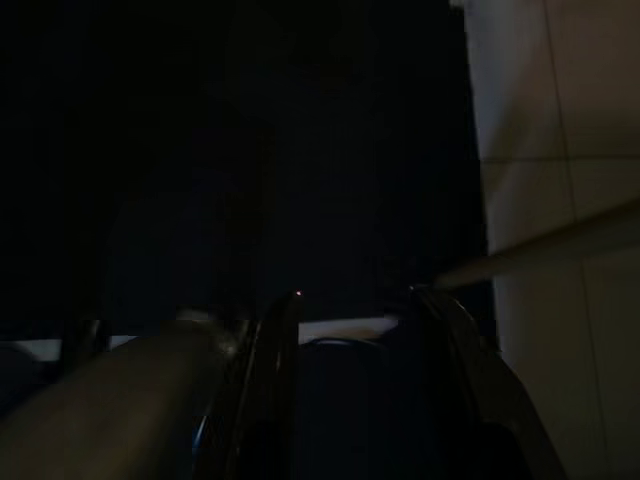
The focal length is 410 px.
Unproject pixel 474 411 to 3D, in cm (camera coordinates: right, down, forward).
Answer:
(2.7, 3.0, 6.8)

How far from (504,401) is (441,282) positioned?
1.720 ft

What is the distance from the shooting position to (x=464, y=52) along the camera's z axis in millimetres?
598

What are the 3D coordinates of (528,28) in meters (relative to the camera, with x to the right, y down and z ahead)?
(0.335, -0.333, 0.626)

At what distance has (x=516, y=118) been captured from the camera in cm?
60.8

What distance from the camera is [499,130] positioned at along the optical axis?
23.66 inches

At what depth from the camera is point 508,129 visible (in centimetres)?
60.4

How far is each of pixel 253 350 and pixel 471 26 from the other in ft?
2.22

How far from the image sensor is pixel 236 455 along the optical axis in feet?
0.21

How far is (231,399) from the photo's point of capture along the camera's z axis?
0.07 metres

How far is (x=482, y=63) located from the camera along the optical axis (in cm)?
60.2

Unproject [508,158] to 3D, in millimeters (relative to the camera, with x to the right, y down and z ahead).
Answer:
(289, -120, 601)

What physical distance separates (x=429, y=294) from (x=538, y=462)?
40 mm

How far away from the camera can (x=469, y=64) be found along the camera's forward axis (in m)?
0.60

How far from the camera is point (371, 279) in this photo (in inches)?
22.11

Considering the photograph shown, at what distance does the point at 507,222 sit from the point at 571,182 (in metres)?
0.13

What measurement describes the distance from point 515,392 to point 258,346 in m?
0.05
